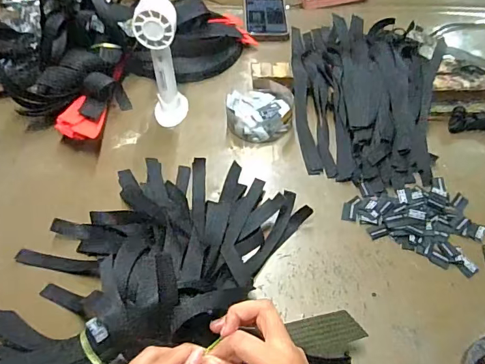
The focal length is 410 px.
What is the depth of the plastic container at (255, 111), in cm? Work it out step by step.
Edges: (225, 111), (292, 111)
Physical size ≈ 10.2 cm
Apparent size = 292 − 225 = 67 px
Depth = focal length × physical size / apparent size = 410 × 10.2 / 67 = 62.4 cm
